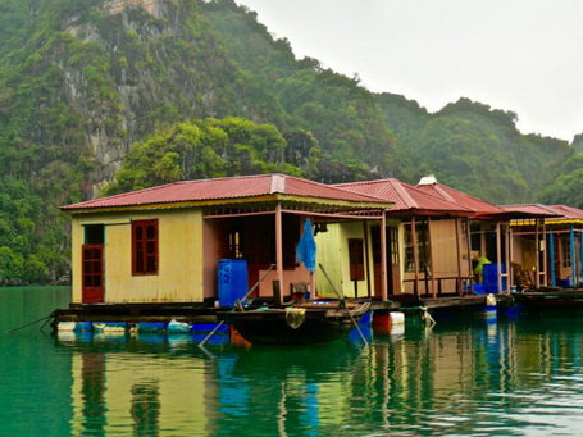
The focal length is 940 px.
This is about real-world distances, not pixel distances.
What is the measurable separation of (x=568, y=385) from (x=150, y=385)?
6528 mm

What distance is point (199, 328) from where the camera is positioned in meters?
23.1

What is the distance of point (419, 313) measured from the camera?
27.3 meters

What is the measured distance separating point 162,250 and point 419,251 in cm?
983

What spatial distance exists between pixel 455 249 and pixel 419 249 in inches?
77.2

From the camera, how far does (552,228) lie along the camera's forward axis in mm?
36844

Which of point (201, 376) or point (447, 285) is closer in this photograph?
point (201, 376)

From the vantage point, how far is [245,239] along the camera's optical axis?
2495 centimetres

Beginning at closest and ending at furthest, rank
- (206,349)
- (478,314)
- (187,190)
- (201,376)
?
(201,376), (206,349), (187,190), (478,314)

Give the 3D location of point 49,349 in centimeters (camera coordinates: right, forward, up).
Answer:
(-558, 2207, -301)

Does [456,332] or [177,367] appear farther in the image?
[456,332]

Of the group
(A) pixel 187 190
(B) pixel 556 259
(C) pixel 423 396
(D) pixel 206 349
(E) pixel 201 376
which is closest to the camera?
(C) pixel 423 396

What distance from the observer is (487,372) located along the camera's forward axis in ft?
53.1

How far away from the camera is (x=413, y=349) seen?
20.6 metres

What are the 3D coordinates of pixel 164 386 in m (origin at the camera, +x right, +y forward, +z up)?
(-1.98, 14.87, -2.62)

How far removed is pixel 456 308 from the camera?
95.9 feet

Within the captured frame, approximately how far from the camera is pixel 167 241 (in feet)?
79.5

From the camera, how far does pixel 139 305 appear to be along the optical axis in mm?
24363

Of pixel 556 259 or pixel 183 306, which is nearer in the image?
pixel 183 306

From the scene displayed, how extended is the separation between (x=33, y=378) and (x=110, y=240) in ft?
29.7

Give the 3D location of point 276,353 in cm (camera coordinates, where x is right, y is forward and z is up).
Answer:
(-32, 1986, -282)

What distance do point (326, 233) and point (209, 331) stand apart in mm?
5844

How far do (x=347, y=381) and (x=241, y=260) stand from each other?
8.51 metres
